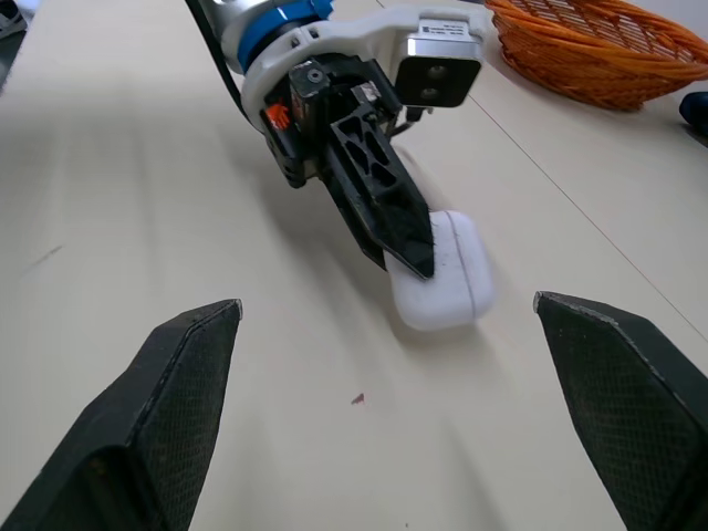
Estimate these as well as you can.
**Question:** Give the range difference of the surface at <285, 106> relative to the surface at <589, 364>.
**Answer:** Close to 13.1 cm.

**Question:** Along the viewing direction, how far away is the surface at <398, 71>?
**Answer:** Approximately 21.9 cm.

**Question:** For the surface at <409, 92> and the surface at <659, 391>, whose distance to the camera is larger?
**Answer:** It's the surface at <409, 92>.

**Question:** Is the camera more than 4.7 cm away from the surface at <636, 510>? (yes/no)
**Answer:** yes

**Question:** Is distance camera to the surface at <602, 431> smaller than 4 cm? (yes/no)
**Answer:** no

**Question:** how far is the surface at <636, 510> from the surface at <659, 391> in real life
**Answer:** Just about 2.1 cm.

